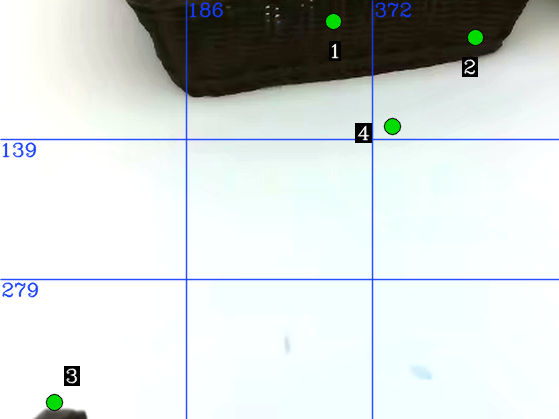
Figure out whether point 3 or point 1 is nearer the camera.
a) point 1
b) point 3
b
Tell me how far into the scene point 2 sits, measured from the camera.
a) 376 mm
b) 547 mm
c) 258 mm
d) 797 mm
b
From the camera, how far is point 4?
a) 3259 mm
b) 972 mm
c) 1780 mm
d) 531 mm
d
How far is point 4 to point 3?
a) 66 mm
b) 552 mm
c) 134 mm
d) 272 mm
d
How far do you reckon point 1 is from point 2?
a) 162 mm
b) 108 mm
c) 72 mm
b
